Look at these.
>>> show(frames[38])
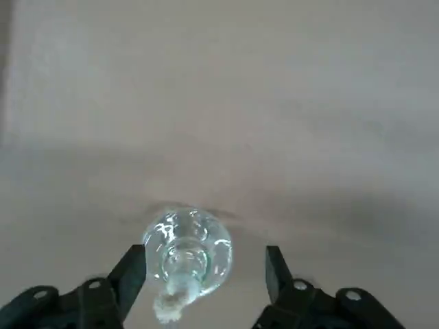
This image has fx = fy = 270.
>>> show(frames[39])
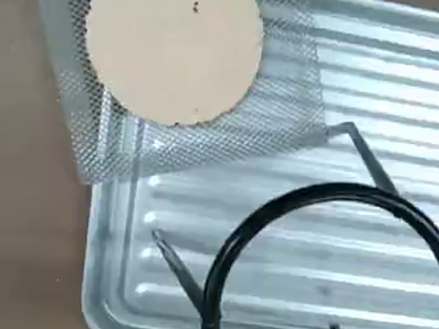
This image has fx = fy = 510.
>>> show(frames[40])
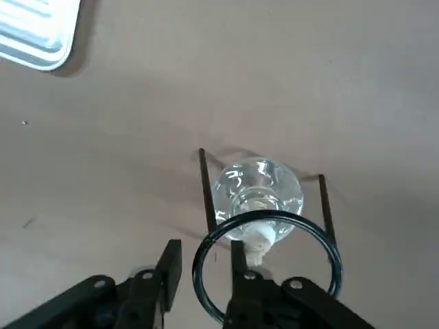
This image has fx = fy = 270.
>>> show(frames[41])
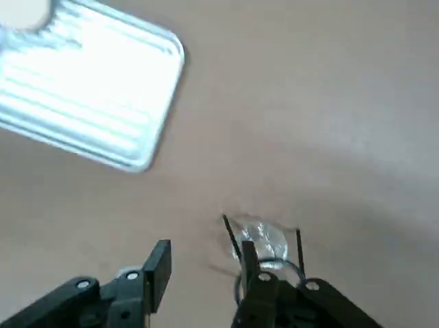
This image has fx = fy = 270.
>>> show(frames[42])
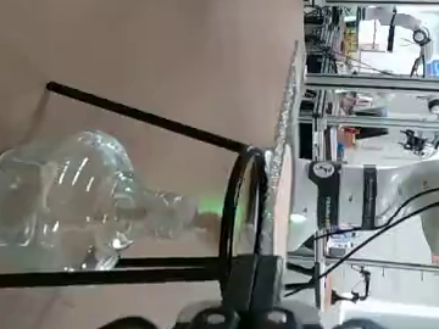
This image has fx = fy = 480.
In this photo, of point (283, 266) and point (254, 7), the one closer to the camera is point (283, 266).
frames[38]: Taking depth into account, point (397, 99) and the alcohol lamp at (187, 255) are 26.3 cm apart.
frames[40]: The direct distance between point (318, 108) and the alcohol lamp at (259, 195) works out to 10.0 cm.
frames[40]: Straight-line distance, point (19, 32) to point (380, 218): 37.4 cm.
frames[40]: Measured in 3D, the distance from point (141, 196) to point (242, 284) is 19.0 cm.
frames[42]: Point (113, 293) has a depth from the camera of 37.5 cm.
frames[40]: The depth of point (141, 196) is 26.9 cm.
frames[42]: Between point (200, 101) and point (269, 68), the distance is 40.4 cm.
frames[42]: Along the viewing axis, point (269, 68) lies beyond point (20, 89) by 64.0 cm.
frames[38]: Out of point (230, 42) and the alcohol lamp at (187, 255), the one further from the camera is point (230, 42).
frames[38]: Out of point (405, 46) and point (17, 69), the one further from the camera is point (405, 46).
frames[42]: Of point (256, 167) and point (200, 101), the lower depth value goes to point (256, 167).
